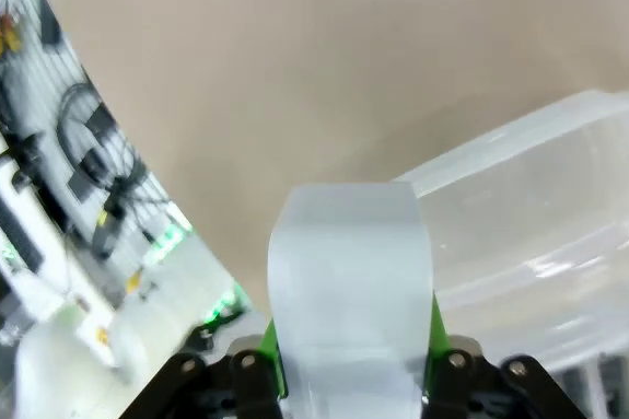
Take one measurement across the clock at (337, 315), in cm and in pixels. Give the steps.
Real size ≈ 4.3 cm
Opposite edges: (274, 316), (429, 314)
Size in the image = sqrt((429 - 274)^2 + (316 - 314)^2) = 155 px
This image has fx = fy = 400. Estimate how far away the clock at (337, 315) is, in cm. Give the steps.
Depth = focal length * real size / size in the image = 400 * 4.3 / 155 = 11.1 cm
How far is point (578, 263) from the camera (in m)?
0.347
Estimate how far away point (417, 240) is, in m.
0.099
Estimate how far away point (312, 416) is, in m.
0.117
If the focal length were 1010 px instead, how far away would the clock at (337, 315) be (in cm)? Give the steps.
Depth = focal length * real size / size in the image = 1010 * 4.3 / 155 = 28.0 cm
